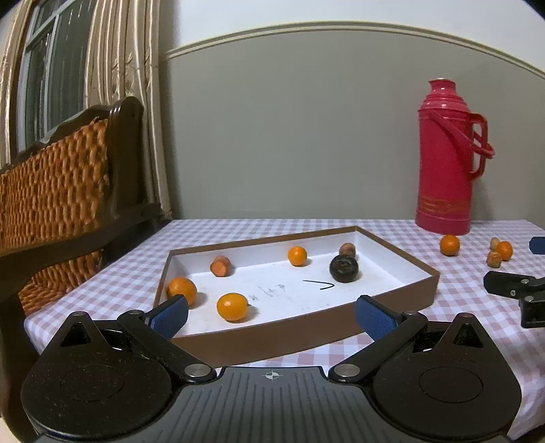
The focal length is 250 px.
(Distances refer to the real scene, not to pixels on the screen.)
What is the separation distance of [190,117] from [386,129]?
55.3 centimetres

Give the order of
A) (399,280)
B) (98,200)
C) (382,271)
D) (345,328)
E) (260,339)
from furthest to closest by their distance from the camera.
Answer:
(98,200) > (382,271) > (399,280) > (345,328) > (260,339)

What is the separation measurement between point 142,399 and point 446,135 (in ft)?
1.989

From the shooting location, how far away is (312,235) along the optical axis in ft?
1.406

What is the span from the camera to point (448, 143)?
1.405 feet

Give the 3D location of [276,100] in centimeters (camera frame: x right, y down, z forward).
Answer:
(0.7, -35.9, 61.4)

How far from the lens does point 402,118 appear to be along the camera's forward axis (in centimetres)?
56.1

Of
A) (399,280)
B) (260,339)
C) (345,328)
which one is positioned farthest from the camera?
(399,280)

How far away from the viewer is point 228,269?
1.249ft

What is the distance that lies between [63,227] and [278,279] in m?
0.696

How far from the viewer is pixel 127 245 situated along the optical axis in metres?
0.578

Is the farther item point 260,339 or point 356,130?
point 356,130

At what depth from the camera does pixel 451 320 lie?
0.236 metres

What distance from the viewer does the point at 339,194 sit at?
2.176ft

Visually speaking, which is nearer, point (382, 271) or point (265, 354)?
point (265, 354)

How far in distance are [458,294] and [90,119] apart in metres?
1.007

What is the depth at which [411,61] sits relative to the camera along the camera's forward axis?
1.633 ft

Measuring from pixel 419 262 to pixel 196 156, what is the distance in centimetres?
64.8

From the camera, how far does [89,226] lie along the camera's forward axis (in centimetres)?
47.7

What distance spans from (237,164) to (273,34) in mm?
401

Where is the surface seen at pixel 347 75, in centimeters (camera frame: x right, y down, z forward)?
(19.4, -41.8, 55.5)

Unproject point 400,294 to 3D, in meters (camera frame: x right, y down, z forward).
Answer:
(0.136, 0.064, 0.244)

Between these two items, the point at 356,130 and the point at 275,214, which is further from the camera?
the point at 275,214
